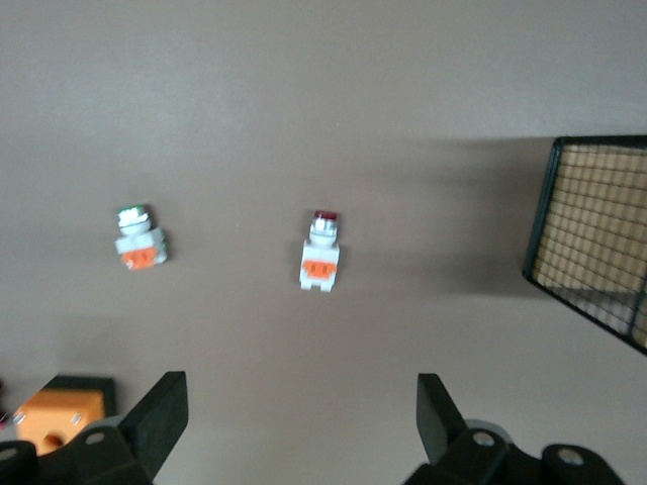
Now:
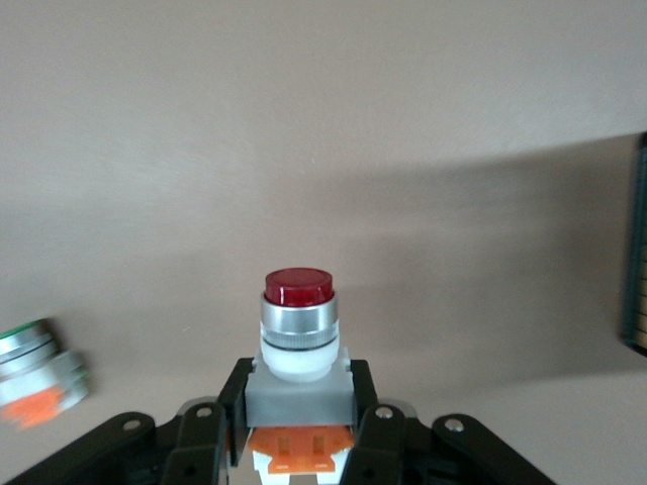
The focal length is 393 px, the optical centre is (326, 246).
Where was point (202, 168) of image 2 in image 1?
[264, 118]
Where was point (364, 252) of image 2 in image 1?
[362, 190]
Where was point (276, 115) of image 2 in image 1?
[317, 90]
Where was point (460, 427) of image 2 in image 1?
on the gripper
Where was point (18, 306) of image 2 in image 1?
[131, 193]
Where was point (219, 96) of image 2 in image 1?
[282, 72]
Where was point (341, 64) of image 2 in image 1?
[365, 62]
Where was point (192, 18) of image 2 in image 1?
[272, 17]
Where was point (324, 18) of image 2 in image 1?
[358, 29]
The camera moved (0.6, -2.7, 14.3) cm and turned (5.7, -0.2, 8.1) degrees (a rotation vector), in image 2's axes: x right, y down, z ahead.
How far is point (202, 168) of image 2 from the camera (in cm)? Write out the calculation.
Same point in image 1: (264, 118)
Lens distortion: small
With the camera's turn undone = (264, 118) rotated by (-5.7, 0.2, -8.1) degrees = (253, 169)
Parallax in x = 253 − 202 = 51 px
Pixels from centre = 253 − 326 = -73 px
Depth = (focal length × move right − pixels from centre × move ahead) / parallax = (393 × 0.6 − (-73) × 14.3) / 51 = (235.8 − (-1043.9)) / 51 = 1279.7 / 51 = 25.1 cm
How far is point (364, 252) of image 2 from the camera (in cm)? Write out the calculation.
Same point in image 1: (362, 190)
Lens distortion: small
With the camera's turn undone = (362, 190) rotated by (-5.7, 0.2, -8.1) degrees = (358, 225)
Parallax in y = 225 − 252 = -27 px
Pixels from centre = 225 − 246 = -21 px
Depth = (focal length × move down − pixels from centre × move ahead) / parallax = (393 × (-2.7) − (-21) × 14.3) / (-27) = (-1061.1 − (-300.3)) / (-27) = -760.8 / (-27) = 28.2 cm
